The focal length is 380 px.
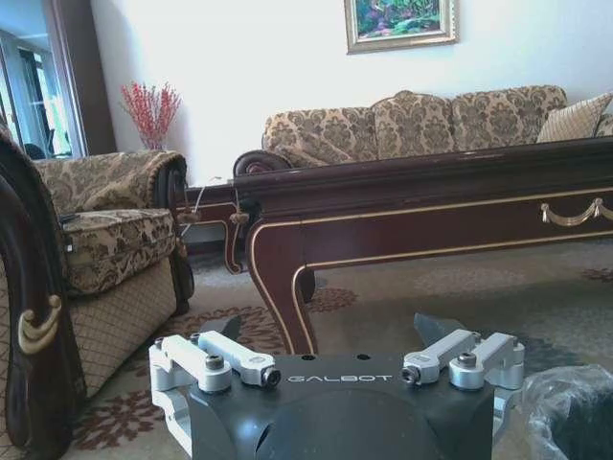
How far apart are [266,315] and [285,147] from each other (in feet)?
3.319

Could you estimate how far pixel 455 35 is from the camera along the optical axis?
8.710ft

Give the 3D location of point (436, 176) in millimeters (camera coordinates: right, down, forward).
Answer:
(252, -114, 735)

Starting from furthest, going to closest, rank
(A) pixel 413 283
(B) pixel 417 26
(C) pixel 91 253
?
(B) pixel 417 26, (A) pixel 413 283, (C) pixel 91 253

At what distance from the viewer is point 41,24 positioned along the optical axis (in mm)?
2315

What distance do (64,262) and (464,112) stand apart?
2.438m

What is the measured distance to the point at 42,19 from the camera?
2310 mm

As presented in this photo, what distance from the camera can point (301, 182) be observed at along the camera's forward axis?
723 millimetres

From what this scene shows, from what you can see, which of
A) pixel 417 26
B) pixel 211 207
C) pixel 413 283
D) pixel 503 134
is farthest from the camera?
pixel 417 26

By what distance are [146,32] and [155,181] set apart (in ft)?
6.368

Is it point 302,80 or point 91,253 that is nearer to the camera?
point 91,253

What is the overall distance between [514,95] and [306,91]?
140.7cm

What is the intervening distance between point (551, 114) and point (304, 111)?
5.141 ft

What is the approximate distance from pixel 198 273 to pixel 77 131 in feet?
4.008

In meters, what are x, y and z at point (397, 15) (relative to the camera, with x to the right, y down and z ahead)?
(0.642, -1.553, 2.649)

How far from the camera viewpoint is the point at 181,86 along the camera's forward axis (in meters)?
2.723

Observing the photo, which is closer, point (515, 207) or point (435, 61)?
point (515, 207)

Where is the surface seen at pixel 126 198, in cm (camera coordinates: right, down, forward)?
(-62.4, -12.5, 129.8)

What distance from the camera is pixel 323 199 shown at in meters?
0.746

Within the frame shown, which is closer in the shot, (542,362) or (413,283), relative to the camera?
(542,362)

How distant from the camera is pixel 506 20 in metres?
2.654

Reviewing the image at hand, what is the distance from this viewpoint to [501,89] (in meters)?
2.723

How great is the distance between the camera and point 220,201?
6.643ft
